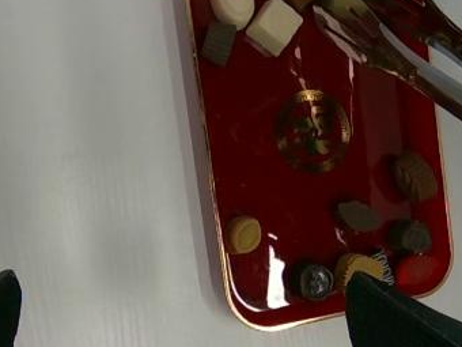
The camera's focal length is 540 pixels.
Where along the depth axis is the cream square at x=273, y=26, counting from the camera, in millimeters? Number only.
327
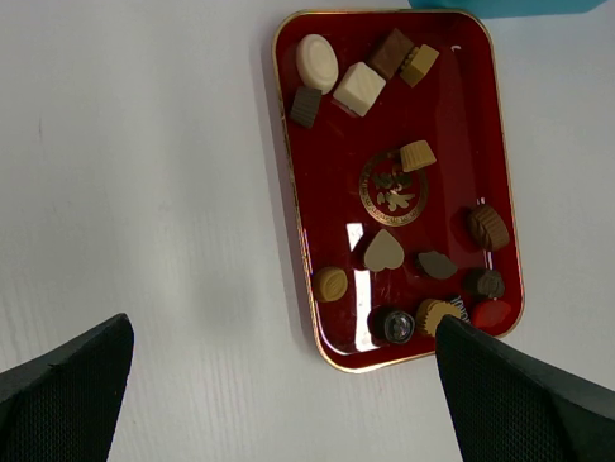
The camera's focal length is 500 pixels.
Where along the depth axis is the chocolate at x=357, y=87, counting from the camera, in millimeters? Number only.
330
